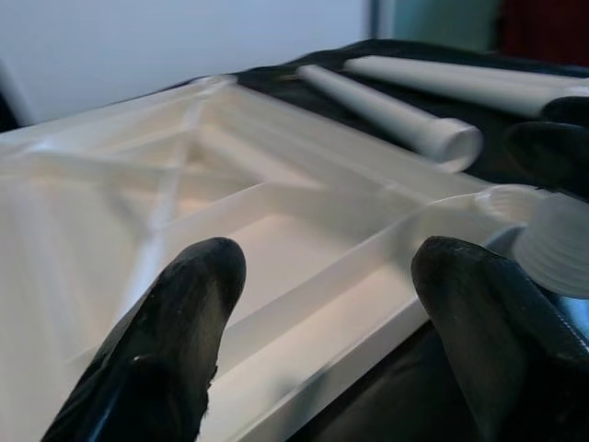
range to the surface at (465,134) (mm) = 360
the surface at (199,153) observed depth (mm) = 425
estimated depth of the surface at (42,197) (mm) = 366
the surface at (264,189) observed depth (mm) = 329
